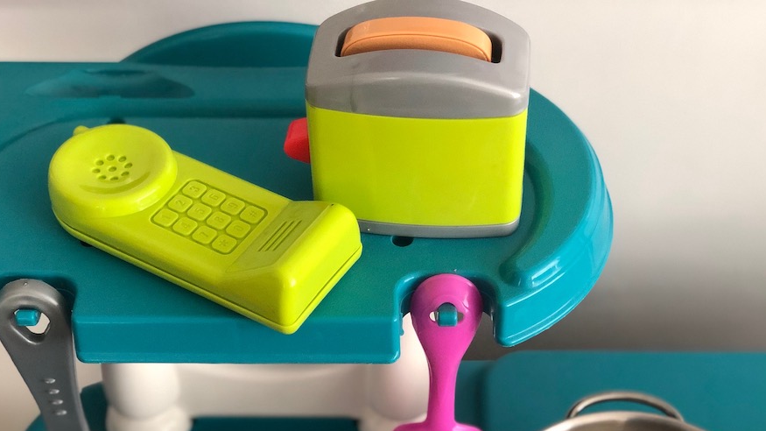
[request] How long is it, the spatula handle seen at (444, 338)? In centimetres, please. A rough figure will do. Return JSON.
[reply] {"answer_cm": 7}
[request] What's the toy phone seen at (201, 223)'s width? In centimetres, please. A rough figure will do. Return JSON.
[reply] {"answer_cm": 5}
[request] Work out how long the toy phone seen at (201, 223) is. In centimetres, please. A rough figure will do. Return JSON.
[reply] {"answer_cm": 14}
